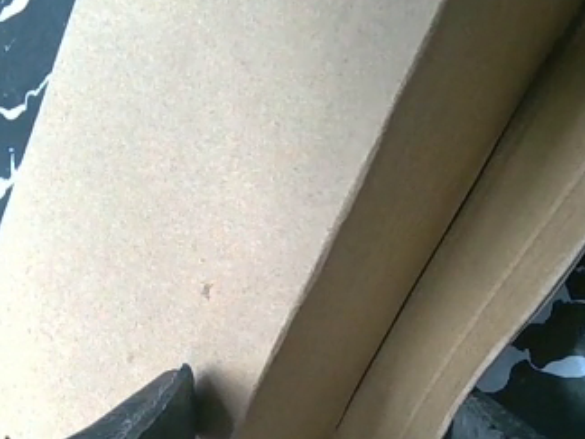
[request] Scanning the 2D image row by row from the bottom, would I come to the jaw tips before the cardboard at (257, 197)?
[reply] Yep.
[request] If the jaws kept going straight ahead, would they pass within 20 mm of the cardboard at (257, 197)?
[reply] Nope.
